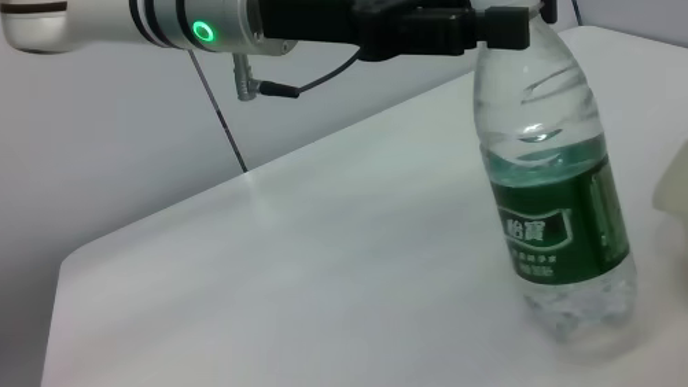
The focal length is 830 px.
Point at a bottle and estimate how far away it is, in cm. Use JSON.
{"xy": [537, 117], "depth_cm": 38.5}
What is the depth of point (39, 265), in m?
0.84
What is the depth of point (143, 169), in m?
0.84
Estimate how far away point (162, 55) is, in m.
0.82
